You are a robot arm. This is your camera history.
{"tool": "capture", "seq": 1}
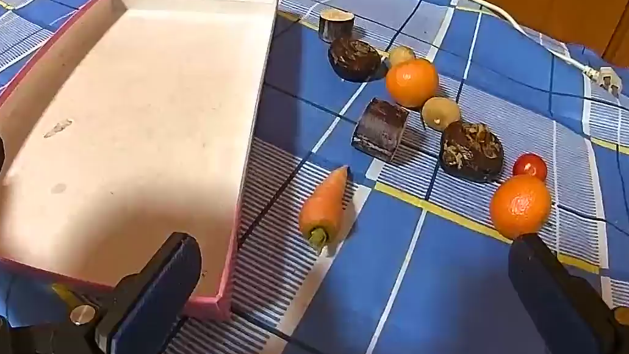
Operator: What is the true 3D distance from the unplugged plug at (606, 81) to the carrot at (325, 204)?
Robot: 38.0 cm
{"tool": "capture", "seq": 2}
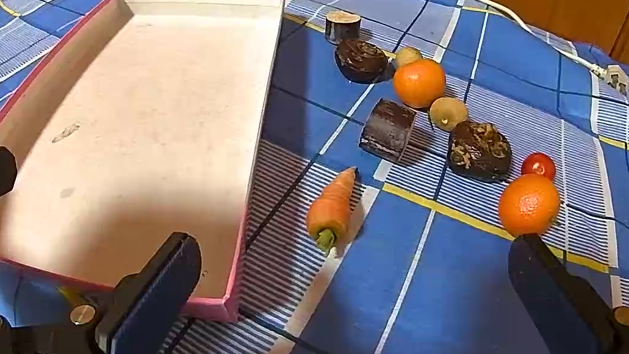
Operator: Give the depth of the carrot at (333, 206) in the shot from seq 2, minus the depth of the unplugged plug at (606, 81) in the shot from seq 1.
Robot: -18.7 cm
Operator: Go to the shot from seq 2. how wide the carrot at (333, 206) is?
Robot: 2.1 cm
